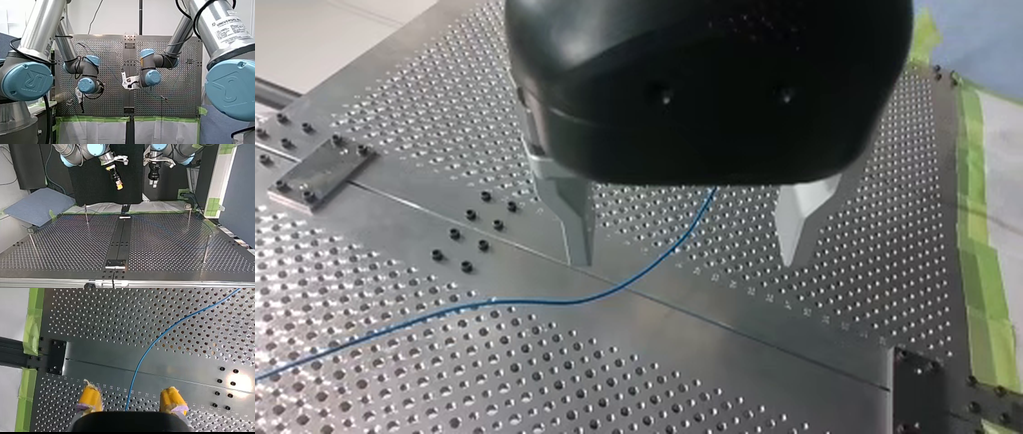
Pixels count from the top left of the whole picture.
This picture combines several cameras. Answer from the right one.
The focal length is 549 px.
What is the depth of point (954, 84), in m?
0.969
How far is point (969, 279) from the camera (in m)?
0.646
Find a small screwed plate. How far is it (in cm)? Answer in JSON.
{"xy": [313, 178], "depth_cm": 55.1}
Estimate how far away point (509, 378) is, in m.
0.457
